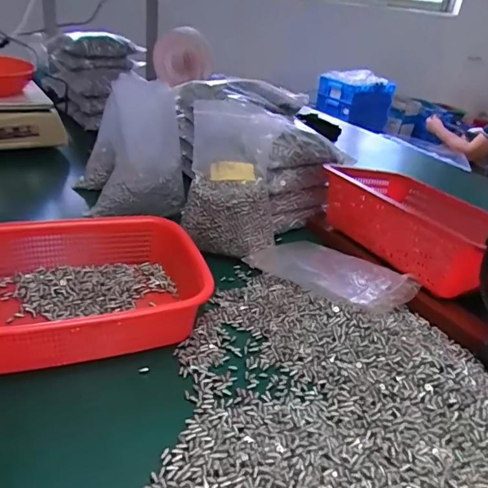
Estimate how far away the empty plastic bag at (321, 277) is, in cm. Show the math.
Edge pixels: (257, 251), (408, 302)
Real span ≈ 22.0 cm
Span in the image = √((408 - 257)² + (302 - 251)²) = 159 px
Focal length ≈ 460 px
Depth = focal length · real span / span in the image = 460 · 22.0 / 159 = 63.6 cm
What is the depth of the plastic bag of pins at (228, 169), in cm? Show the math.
Edge pixels: (229, 101), (227, 255)
Real span ≈ 23.5 cm
Span in the image = √((229 - 227)² + (255 - 101)²) = 154 px
Depth = focal length · real span / span in the image = 460 · 23.5 / 154 = 70.2 cm
